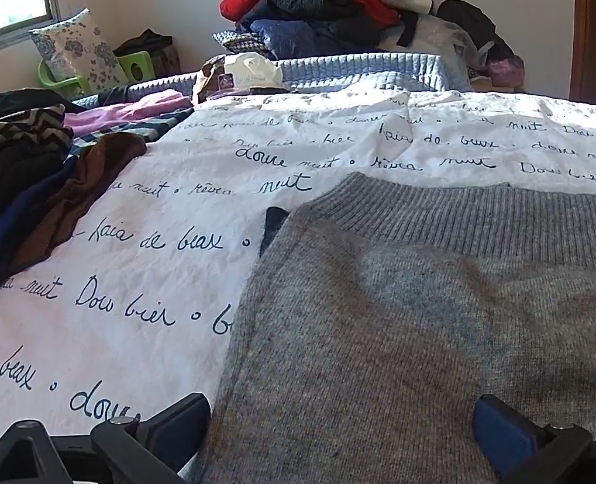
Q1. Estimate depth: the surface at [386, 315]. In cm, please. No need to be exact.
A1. 18 cm.

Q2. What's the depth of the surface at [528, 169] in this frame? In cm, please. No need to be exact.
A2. 32 cm.

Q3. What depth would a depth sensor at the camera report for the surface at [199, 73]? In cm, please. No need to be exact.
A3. 88 cm.

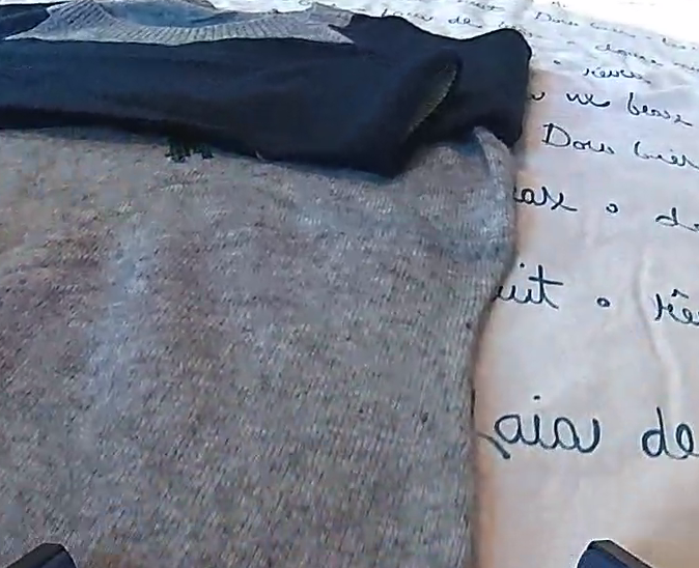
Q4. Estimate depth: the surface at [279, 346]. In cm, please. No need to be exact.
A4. 21 cm.

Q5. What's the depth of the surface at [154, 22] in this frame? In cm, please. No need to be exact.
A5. 48 cm.

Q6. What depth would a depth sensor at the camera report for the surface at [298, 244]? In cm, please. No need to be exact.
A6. 26 cm.

